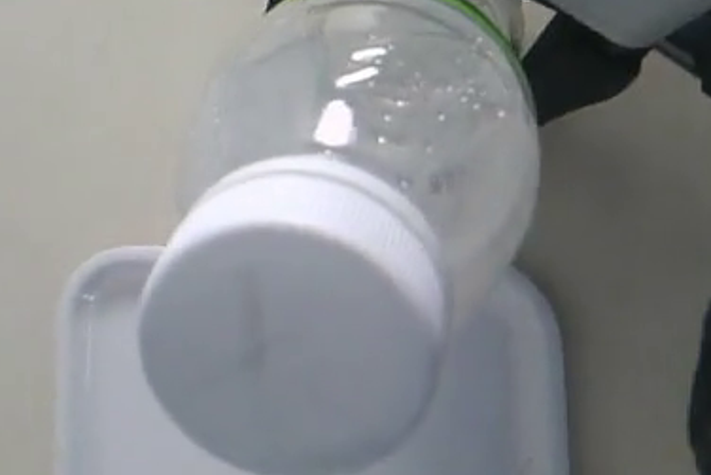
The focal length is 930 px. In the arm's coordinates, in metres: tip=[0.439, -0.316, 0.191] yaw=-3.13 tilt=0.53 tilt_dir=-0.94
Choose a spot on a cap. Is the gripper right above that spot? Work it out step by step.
Cap: at (290, 318)
Going straight down, the gripper lands at: (342, 363)
Gap right in the picture ≈ -0.003 m
Gap up in the picture ≈ 0.007 m
Picture right, in the arm's axes = (cos(yaw), sin(yaw)) = (cos(-3.13), sin(-3.13)) = (-1.000, -0.012)
Picture up, in the arm's axes = (-sin(yaw), cos(yaw)) = (0.012, -1.000)
Move = gap right × picture right + gap up × picture up = -0.003 × (-1.000, -0.012) + 0.007 × (0.012, -1.000) = (0.003, -0.007) m
Goal = tip + move = (0.439, -0.316) + (0.003, -0.007) = (0.442, -0.323) m
Length of the move = √(0.003² + (-0.007)²) = 0.008 m
Lined up (within 0.02 m)? 0.008 < 0.02, so yes
